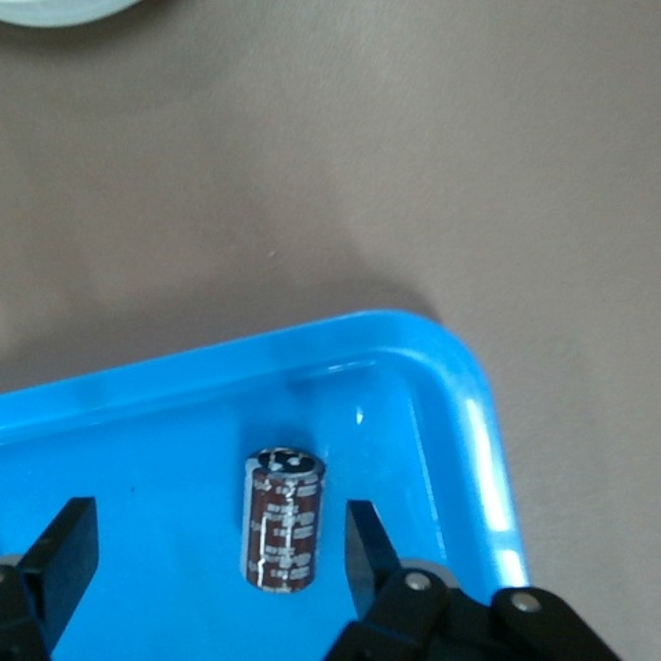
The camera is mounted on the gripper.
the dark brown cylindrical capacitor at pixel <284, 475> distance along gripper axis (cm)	3
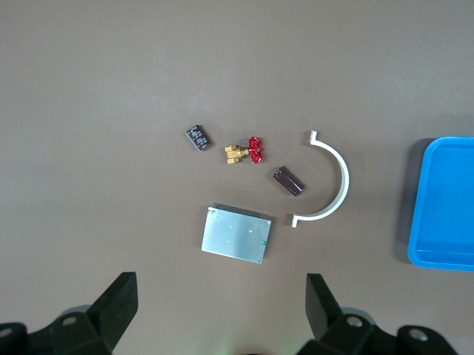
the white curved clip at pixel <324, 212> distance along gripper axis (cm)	41
